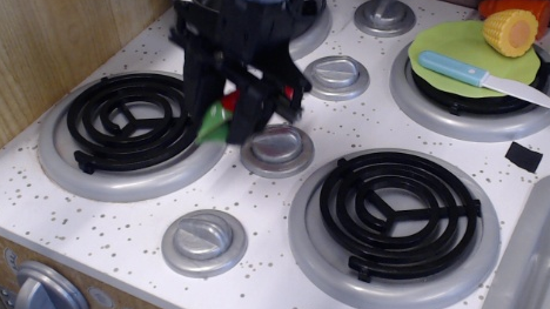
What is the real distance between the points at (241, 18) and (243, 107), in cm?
5.6
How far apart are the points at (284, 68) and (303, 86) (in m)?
0.017
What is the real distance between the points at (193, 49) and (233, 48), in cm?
3.1
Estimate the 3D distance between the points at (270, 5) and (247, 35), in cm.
2.3
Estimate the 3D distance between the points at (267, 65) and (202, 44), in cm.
4.8
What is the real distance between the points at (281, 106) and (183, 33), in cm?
8.0
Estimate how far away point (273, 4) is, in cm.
40.0
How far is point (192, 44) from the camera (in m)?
0.434
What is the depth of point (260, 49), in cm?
42.2
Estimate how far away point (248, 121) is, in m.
0.437
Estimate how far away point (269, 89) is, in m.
0.426
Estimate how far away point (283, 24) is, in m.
0.427
